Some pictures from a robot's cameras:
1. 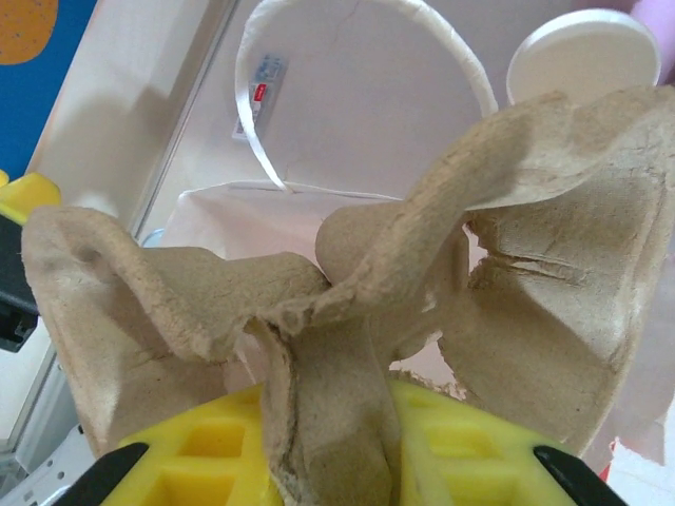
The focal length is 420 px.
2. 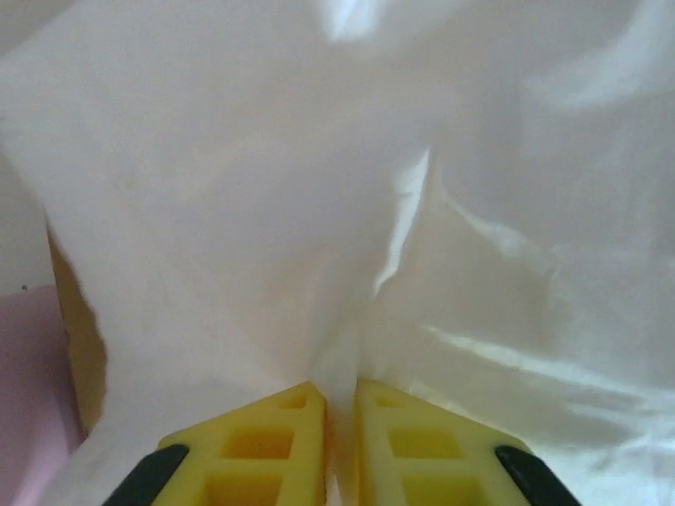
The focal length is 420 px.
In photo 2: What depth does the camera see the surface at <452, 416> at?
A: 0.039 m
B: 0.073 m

B

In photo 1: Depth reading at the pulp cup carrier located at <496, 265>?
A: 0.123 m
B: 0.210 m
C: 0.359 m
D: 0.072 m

A

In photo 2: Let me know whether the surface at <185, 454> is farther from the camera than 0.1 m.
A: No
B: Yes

A

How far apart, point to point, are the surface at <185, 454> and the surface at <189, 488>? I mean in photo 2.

0.007 m

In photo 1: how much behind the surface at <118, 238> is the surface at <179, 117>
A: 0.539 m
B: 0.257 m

A

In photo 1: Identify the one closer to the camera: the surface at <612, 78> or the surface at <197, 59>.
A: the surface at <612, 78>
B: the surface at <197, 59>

A

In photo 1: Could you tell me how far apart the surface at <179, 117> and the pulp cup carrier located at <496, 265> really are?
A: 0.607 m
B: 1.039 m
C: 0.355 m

A

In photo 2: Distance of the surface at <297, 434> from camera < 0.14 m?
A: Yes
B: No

A

